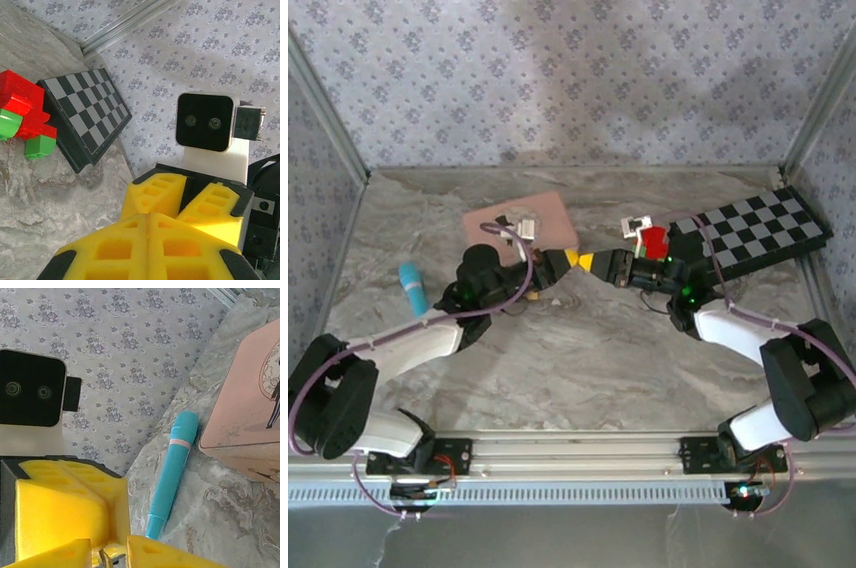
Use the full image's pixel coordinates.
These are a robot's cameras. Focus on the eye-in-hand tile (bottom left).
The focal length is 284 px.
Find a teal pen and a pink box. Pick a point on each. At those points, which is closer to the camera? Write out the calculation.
Teal pen: at (174, 473), depth ≈ 48.3 cm
Pink box: at (268, 408), depth ≈ 27.3 cm
Comparison: 27.3 < 48.3
Closer: pink box
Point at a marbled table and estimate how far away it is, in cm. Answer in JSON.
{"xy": [236, 509], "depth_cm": 35.5}
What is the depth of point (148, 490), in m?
0.573
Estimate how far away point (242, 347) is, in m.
0.365
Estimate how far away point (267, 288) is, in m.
0.570
